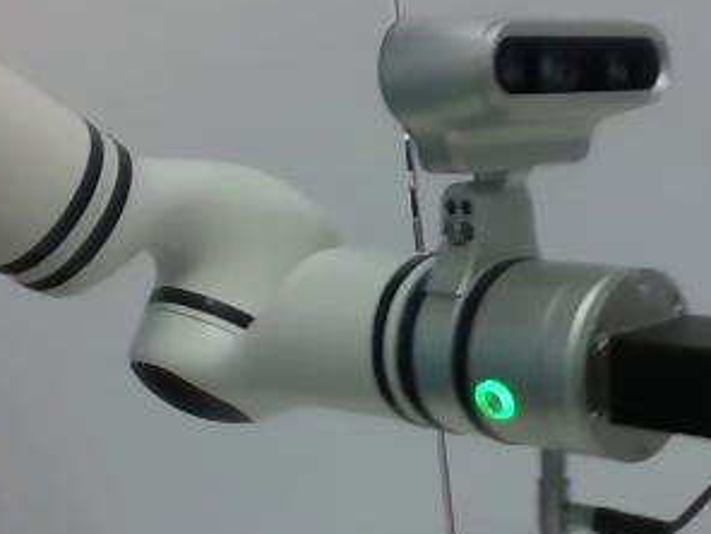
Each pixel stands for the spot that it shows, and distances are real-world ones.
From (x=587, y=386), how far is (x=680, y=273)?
37.7cm

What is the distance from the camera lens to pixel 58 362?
791 mm

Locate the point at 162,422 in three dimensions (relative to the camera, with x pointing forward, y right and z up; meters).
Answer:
(0.796, -0.105, -0.085)

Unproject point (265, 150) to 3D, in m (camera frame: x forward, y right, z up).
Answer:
(0.792, -0.048, 0.062)

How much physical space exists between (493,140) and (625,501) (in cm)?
39.5

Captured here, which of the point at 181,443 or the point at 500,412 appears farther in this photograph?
the point at 181,443

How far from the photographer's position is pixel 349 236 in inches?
31.35

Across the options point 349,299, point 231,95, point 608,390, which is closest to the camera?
point 608,390

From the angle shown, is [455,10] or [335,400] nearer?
[335,400]

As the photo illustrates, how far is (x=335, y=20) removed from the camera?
792mm

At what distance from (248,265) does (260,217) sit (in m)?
0.02

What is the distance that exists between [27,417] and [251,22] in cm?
24.2

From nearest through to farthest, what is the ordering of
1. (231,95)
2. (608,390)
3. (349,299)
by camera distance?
(608,390) → (349,299) → (231,95)

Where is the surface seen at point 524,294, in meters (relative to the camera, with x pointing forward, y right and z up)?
(0.474, 0.055, -0.009)

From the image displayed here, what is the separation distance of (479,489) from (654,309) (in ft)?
1.20

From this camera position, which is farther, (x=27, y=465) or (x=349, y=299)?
(x=27, y=465)

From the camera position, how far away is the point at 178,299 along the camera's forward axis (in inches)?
22.37

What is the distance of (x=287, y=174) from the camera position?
0.79 m

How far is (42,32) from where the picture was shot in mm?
783

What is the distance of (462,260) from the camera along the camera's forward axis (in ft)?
1.62

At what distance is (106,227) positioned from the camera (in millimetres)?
545

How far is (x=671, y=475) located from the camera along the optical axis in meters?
0.82

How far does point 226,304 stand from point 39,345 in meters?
0.26
